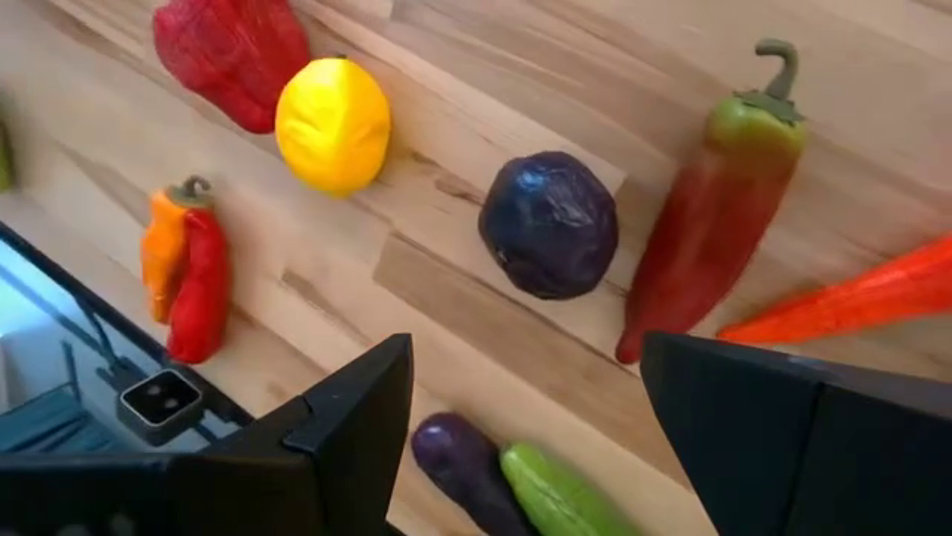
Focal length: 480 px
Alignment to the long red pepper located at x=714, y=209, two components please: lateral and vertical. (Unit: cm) 7.8 cm right and 1.2 cm up, then it's aligned.
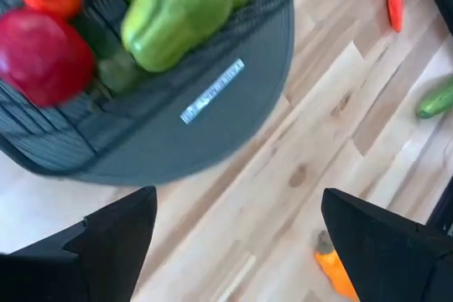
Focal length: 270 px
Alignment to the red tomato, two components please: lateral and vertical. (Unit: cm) 13.5 cm left and 5.6 cm up, then it's aligned.
